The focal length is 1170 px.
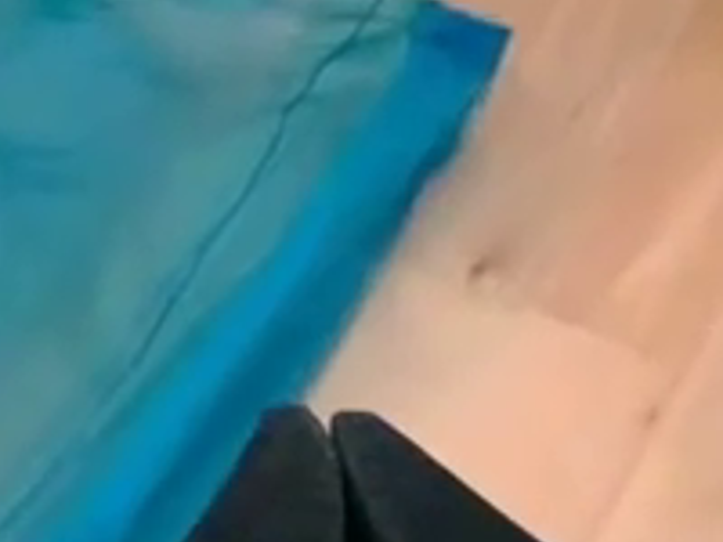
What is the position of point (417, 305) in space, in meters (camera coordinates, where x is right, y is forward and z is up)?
(0.014, 0.320, -0.009)

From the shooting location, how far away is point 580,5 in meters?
0.374

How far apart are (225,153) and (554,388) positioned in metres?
0.104

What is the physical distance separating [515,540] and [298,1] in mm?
272

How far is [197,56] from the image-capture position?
0.326 meters

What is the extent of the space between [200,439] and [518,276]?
100 millimetres

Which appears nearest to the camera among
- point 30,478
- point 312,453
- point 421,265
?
point 312,453

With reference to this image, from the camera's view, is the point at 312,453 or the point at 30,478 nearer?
the point at 312,453

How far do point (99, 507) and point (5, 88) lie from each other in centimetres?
13.8

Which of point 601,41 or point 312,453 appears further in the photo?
point 601,41

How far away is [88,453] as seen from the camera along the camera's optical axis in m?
0.267

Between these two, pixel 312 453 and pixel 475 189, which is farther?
pixel 475 189

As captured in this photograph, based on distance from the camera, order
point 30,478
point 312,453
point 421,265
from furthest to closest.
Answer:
point 421,265, point 30,478, point 312,453

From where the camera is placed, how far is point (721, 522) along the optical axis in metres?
0.286

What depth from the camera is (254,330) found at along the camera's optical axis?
11.02 inches

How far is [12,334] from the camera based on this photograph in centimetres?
29.3

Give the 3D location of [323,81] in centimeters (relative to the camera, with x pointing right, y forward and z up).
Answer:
(-1.1, 31.3, 5.1)

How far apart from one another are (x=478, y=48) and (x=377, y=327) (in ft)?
0.264

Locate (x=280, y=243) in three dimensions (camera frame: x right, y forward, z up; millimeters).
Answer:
(-21, 291, 7)

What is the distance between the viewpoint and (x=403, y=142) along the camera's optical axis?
30.8 centimetres

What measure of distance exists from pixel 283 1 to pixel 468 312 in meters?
0.102

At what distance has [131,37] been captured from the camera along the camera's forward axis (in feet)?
1.094

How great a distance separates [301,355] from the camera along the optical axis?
0.302m
